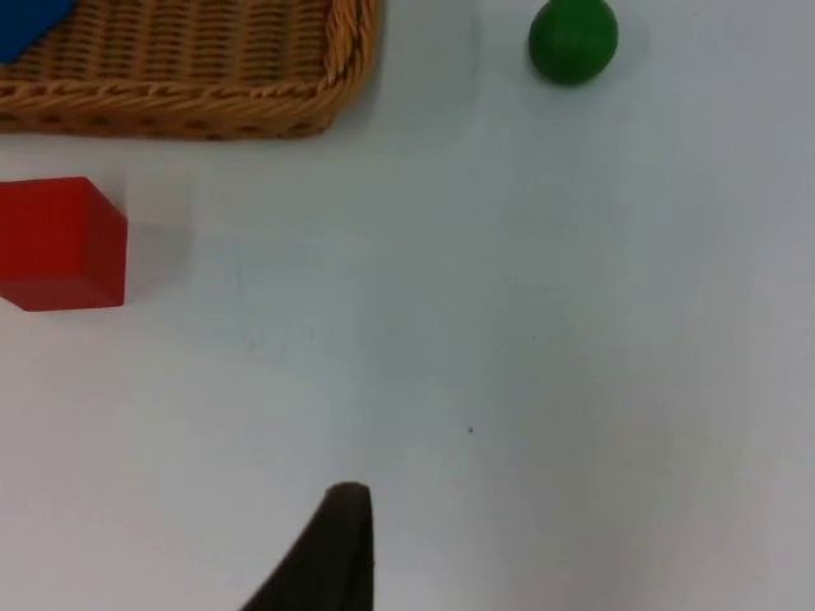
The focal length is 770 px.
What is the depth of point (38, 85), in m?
0.349
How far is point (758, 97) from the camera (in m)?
0.403
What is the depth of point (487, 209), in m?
0.392
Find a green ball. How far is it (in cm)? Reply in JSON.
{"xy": [573, 38], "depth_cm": 37.7}
